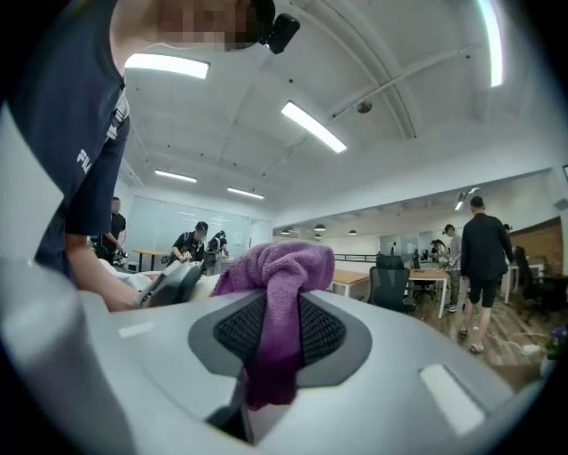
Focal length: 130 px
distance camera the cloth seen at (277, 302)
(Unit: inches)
3 in

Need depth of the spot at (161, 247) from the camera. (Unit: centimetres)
338 cm

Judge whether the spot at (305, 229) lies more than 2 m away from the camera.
Yes

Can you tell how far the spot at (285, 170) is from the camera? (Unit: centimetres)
379 cm

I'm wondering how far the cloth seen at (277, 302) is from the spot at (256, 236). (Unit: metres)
5.45 m

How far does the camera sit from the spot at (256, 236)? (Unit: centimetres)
539 cm

